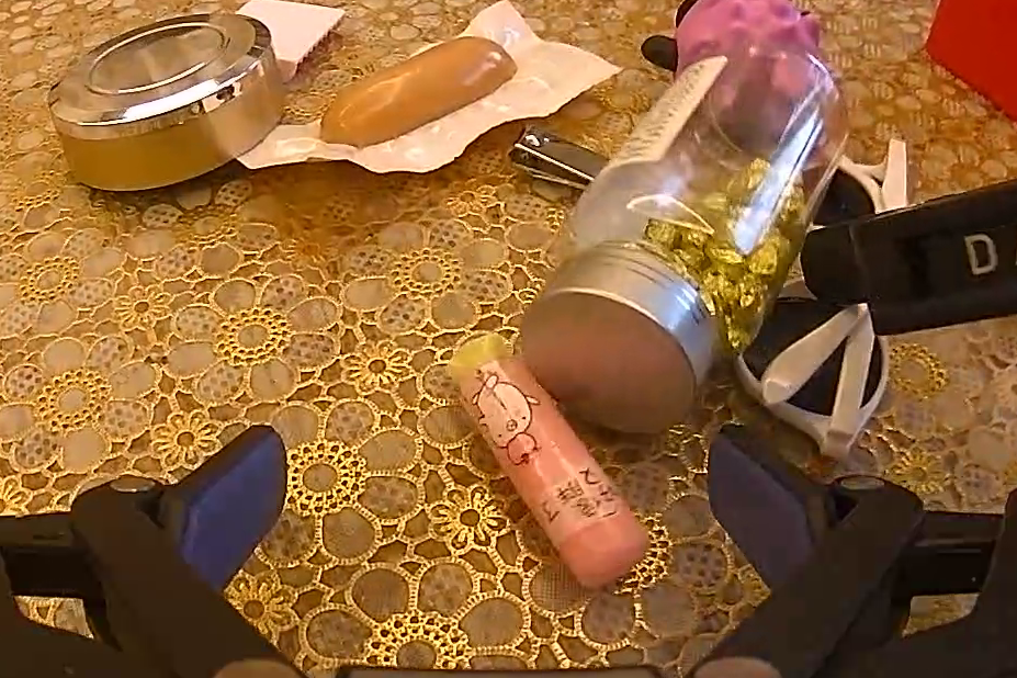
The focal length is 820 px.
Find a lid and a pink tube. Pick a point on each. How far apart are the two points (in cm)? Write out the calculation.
Lid: at (619, 335), depth ~ 15.5 cm
Pink tube: at (589, 523), depth ~ 14.6 cm
Difference across the image ~ 3.5 cm
Depth difference = 15.5 - 14.6 = 0.9 cm
Distance = sqrt(difference across the image**2 + depth difference**2) = sqrt(3.5**2 + 0.9**2) = 3.6 cm
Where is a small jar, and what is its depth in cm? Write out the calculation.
Pixel: (686, 230)
Edge pixels: (592, 185), (784, 281)
Apparent span = sqrt((784 - 592)**2 + (281 - 185)**2) = 215 px
Actual span ~ 4.7 cm
Distance = focal length * actual span / apparent span = 820 * 4.7 / 215 = 17.9 cm
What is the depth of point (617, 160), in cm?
18.4
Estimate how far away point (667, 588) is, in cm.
15.1
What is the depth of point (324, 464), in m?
0.169
